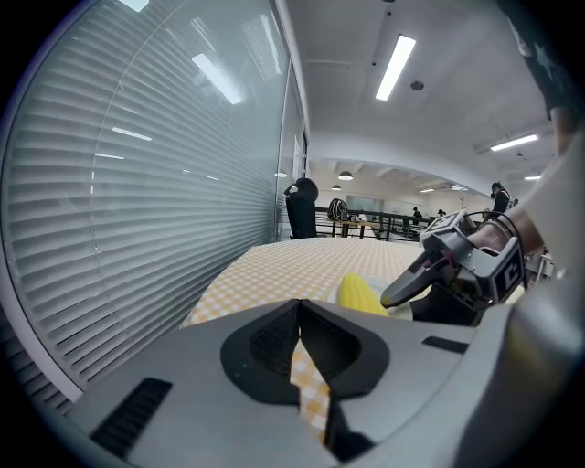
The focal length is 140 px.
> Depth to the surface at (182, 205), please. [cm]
Approximately 28 cm.
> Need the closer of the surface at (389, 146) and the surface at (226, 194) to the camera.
The surface at (226, 194).
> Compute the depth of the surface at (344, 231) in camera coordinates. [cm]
Approximately 259 cm.
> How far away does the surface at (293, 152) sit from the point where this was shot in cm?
Approximately 140 cm.
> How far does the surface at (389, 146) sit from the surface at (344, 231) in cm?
Approximately 229 cm.
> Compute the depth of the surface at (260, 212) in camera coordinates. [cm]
Approximately 76 cm.
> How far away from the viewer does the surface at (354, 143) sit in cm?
Approximately 262 cm.
